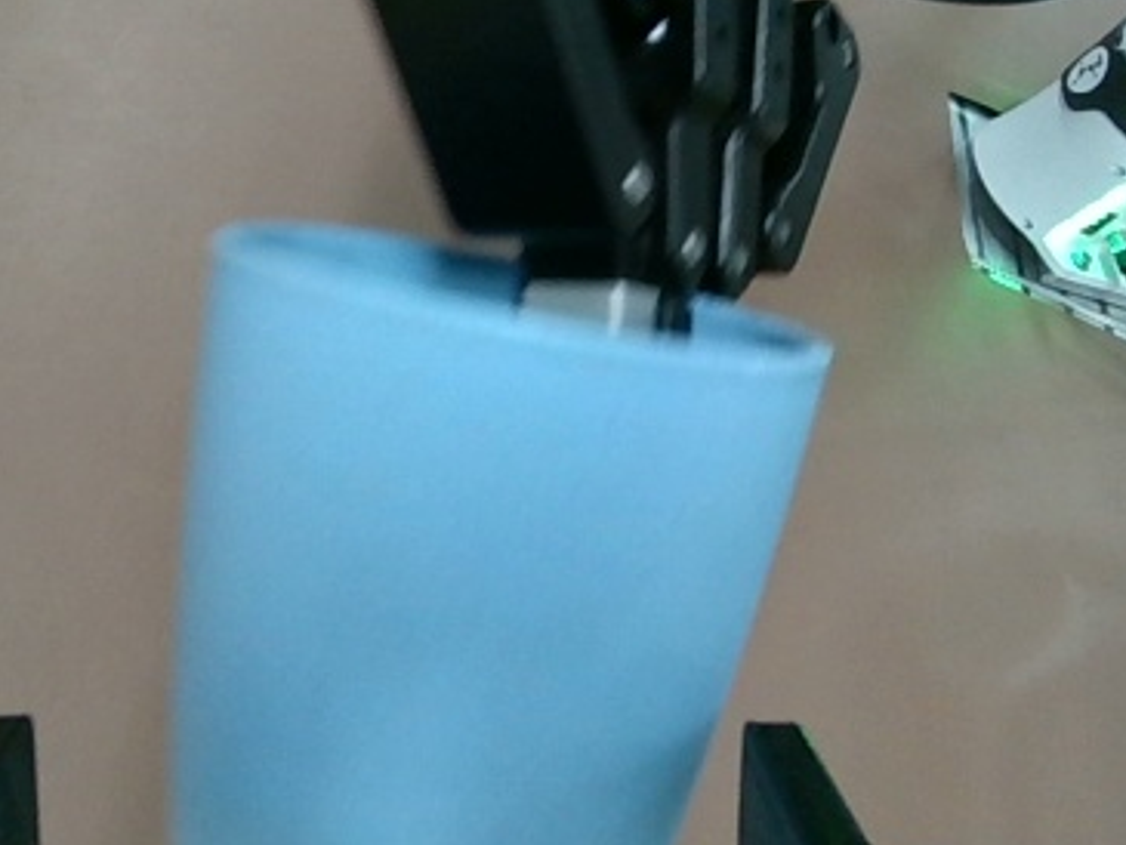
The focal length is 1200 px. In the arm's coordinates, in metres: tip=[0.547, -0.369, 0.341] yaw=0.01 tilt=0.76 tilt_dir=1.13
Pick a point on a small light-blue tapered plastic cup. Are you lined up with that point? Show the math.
Small light-blue tapered plastic cup: at (482, 525)
Going straight down, the gripper lands at: (394, 742)
Offset right in the picture: about 0.001 m
Offset up in the picture: about 0.020 m
Picture right, in the arm's axes = (cos(yaw), sin(yaw)) = (cos(0.01), sin(0.01)) = (1.000, 0.010)
Picture up, in the arm's axes = (-sin(yaw), cos(yaw)) = (-0.010, 1.000)
Move = offset right * picture right + offset up * picture up = 0.001 * (1.000, 0.010) + 0.020 * (-0.010, 1.000) = (0.001, 0.020) m
Target = tip + move = (0.547, -0.369) + (0.001, 0.020) = (0.548, -0.349) m
Length of the move = sqrt(0.001^2 + 0.020^2) = 0.02002 m
Lined up (within 0.02 m)? 0.02002 >= 0.02, so no
